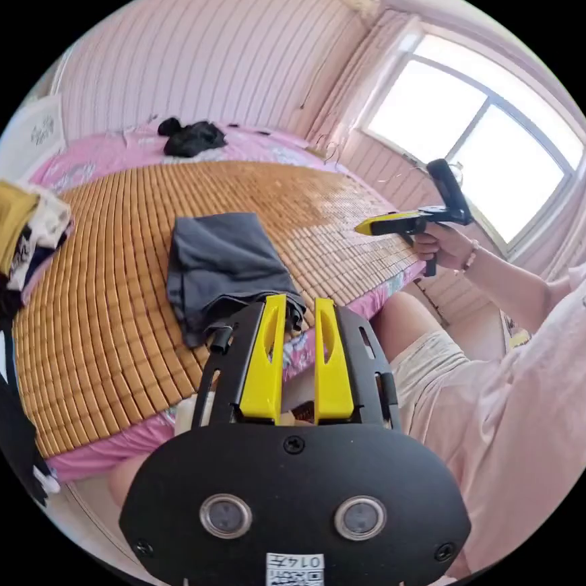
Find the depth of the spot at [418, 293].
Approximately 162.7 cm.
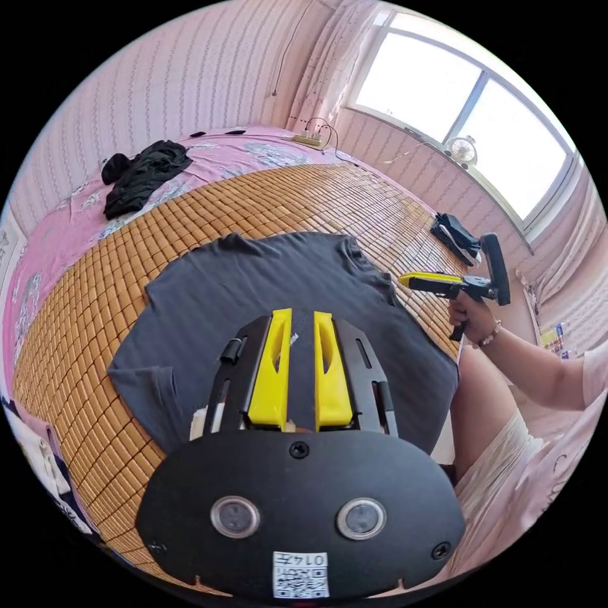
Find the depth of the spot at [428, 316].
Approximately 36.5 cm.
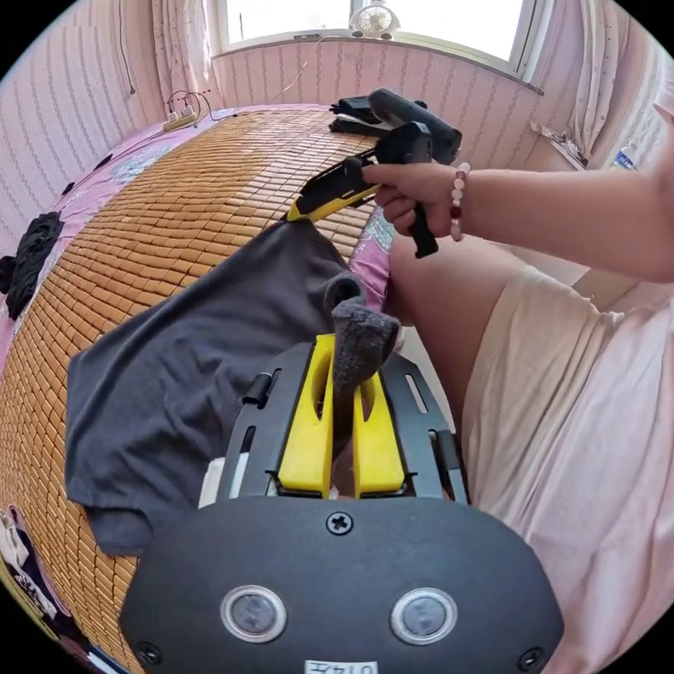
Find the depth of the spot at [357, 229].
Approximately 36.4 cm.
